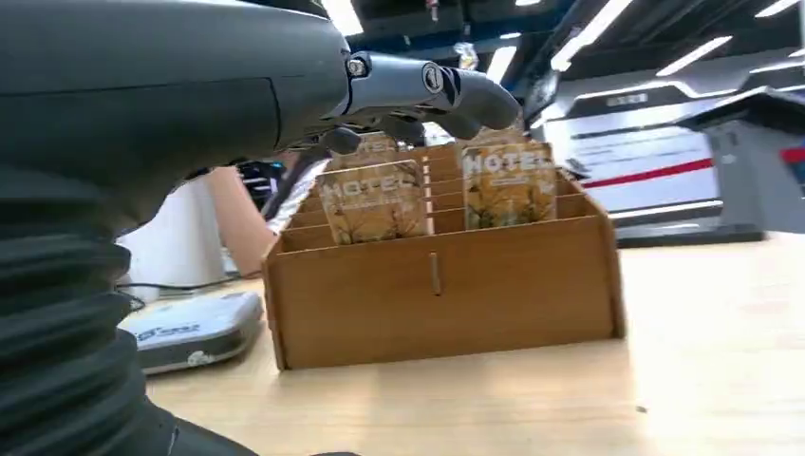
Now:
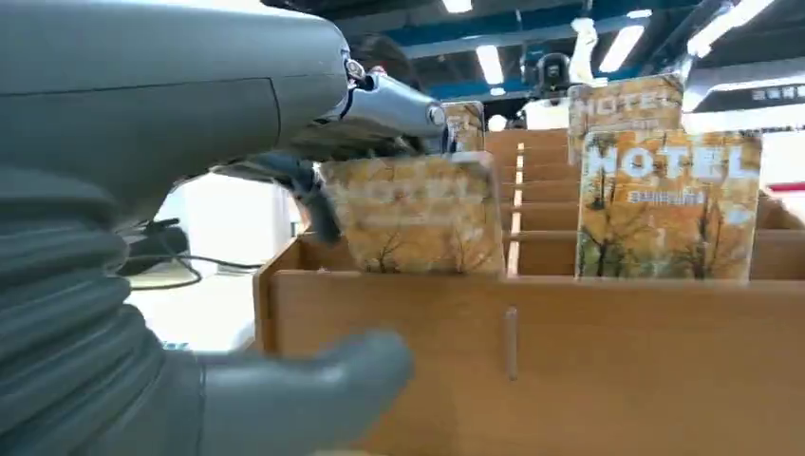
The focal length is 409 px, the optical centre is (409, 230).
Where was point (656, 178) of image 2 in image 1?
[503, 171]
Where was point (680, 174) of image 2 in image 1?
[515, 168]
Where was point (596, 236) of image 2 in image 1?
[476, 208]
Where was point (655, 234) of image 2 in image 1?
[507, 203]
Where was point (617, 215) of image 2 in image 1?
[485, 194]
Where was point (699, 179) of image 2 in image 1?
[524, 170]
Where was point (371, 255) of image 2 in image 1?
[345, 232]
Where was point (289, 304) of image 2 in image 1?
[289, 275]
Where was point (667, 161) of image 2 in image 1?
[508, 161]
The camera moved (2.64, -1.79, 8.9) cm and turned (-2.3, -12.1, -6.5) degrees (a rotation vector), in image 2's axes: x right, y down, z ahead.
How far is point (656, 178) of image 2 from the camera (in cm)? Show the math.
Match in image 1: (503, 171)
Lens distortion: small
Without the rotation = (503, 171) rotated by (2.3, 12.1, 6.5) degrees = (609, 166)
Parallax in x = 609 − 656 = -47 px
Pixels from centre = 609 − 409 = 200 px
Depth = (focal length × move right − pixels from centre × move ahead) / parallax = (409 × 2.64 − 200 × 8.9) / (-47) = (1079.76 − 1780) / (-47) = -700.24 / (-47) = 14.9 cm
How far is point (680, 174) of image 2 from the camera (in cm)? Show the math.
Match in image 1: (515, 168)
Lens distortion: small
Without the rotation = (515, 168) rotated by (2.3, 12.1, 6.5) degrees = (623, 164)
Parallax in x = 623 − 680 = -57 px
Pixels from centre = 623 − 409 = 214 px
Depth = (focal length × move right − pixels from centre × move ahead) / parallax = (409 × 2.64 − 214 × 8.9) / (-57) = (1079.76 − 1904.6) / (-57) = -824.84 / (-57) = 14.5 cm
